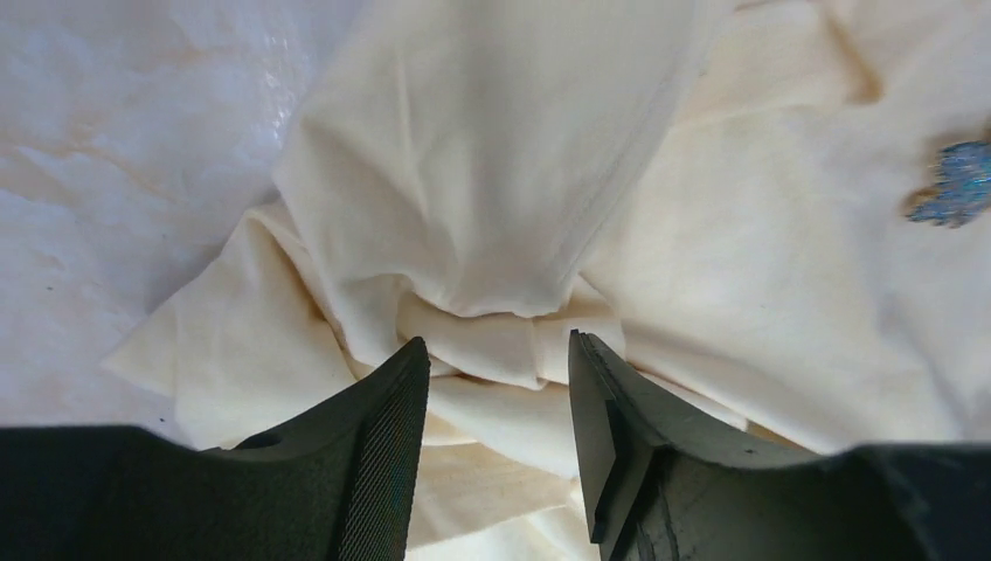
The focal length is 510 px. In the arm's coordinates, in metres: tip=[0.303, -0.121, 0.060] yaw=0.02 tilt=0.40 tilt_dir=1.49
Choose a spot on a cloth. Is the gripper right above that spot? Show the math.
Cloth: at (493, 219)
Where the gripper would land: (501, 309)
Error right in the image ≈ -0.002 m
Error up in the image ≈ 0.029 m
Image right, in the arm's axes = (cos(yaw), sin(yaw)) = (cos(0.02), sin(0.02)) = (1.000, 0.020)
Image up, in the arm's axes = (-sin(yaw), cos(yaw)) = (-0.020, 1.000)
Move = error right × image right + error up × image up = -0.002 × (1.000, 0.020) + 0.029 × (-0.020, 1.000) = (-0.003, 0.029) m
Goal = tip + move = (0.303, -0.121) + (-0.003, 0.029) = (0.300, -0.092) m
Distance to move = √((-0.003)² + 0.029²) = 0.029 m
Lined up (within 0.02 m)? 0.029 ≥ 0.02, so no
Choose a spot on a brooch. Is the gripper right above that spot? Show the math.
Brooch: at (948, 203)
Where the gripper would land: (501, 309)
Error right in the image ≈ 0.154 m
Error up in the image ≈ 0.031 m
Image right, in the arm's axes = (cos(yaw), sin(yaw)) = (cos(0.02), sin(0.02)) = (1.000, 0.020)
Image up, in the arm's axes = (-sin(yaw), cos(yaw)) = (-0.020, 1.000)
Move = error right × image right + error up × image up = 0.154 × (1.000, 0.020) + 0.031 × (-0.020, 1.000) = (0.153, 0.034) m
Goal = tip + move = (0.303, -0.121) + (0.153, 0.034) = (0.456, -0.087) m
Distance to move = √(0.153² + 0.034²) = 0.157 m
Lined up (within 0.02 m)? 0.157 ≥ 0.02, so no
